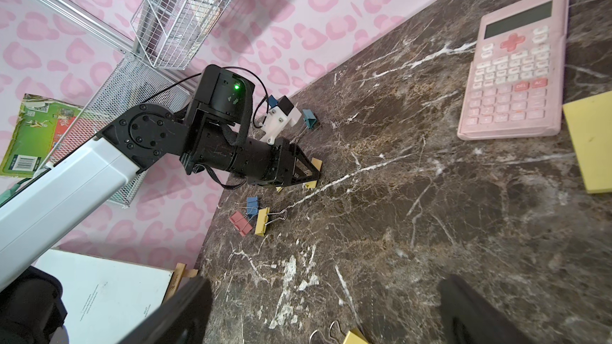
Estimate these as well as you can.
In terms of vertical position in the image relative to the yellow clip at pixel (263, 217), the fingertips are further down.
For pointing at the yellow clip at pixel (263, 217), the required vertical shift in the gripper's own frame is down.
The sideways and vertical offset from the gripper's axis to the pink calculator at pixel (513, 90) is 191mm to the right and 35mm up.
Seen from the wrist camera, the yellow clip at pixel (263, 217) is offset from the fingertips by 123mm to the left.
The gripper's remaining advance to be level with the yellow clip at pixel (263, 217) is 324mm.
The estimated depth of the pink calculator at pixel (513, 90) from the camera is 238mm.
